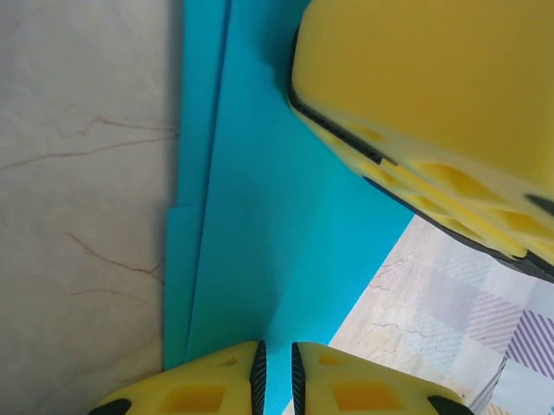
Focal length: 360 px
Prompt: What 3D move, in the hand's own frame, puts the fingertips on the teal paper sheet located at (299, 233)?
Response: 0.5 centimetres to the right, then 3.2 centimetres up, then 0.9 centimetres forward.

